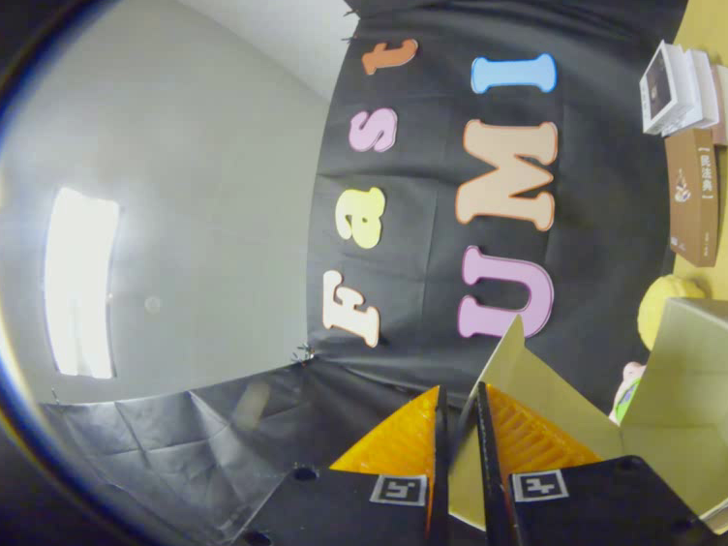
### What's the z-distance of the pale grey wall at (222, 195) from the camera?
I'd say 1.405 meters.

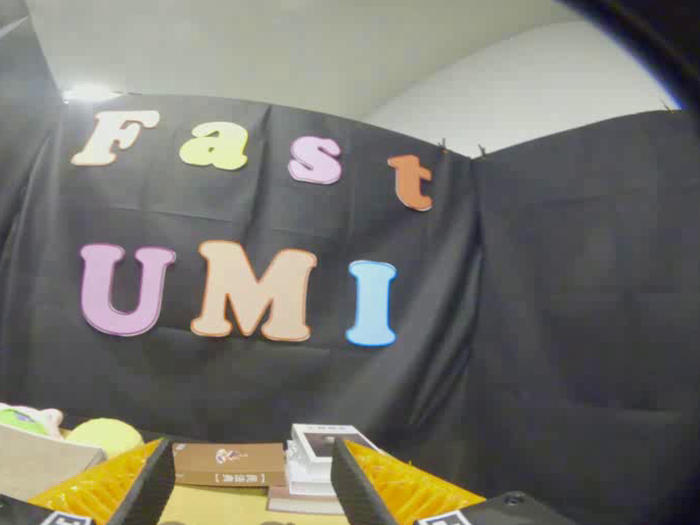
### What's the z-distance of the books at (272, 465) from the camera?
I'd say 0.530 meters.

